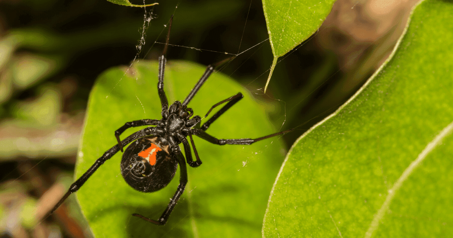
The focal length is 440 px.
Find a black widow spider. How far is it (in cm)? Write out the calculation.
Pixel: (162, 144)
Edge pixels: (50, 211), (240, 93)
Size in the image = √((240 − 50)² + (211 − 93)²) = 224 px
Real size ≈ 2.8 cm
Depth = focal length × real size / size in the image = 440 × 2.8 / 224 = 5.5 cm
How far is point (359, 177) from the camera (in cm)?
4.5
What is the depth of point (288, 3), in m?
0.042
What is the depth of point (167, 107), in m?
0.060
